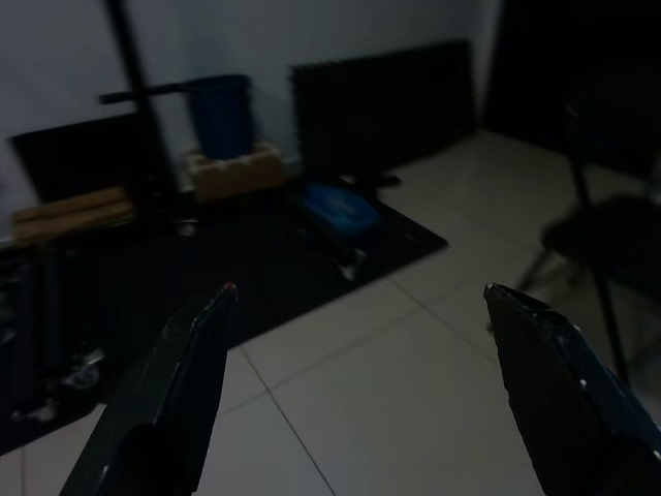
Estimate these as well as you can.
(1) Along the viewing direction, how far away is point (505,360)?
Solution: 9.8 cm
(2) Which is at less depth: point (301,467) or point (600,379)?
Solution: point (600,379)
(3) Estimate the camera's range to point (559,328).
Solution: 8.1 cm
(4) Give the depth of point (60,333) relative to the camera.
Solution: 90.4 cm
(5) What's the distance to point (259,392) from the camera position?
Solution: 90.4 cm
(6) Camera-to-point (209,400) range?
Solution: 8.6 cm
